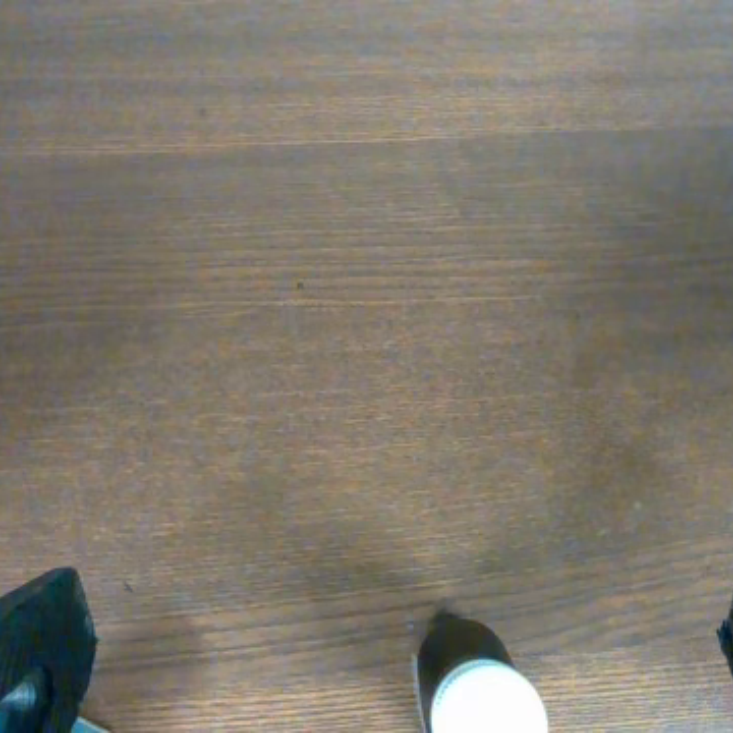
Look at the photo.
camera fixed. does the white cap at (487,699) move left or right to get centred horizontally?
Left.
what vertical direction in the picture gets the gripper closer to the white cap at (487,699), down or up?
Down.
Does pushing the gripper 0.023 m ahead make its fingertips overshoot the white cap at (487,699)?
No.
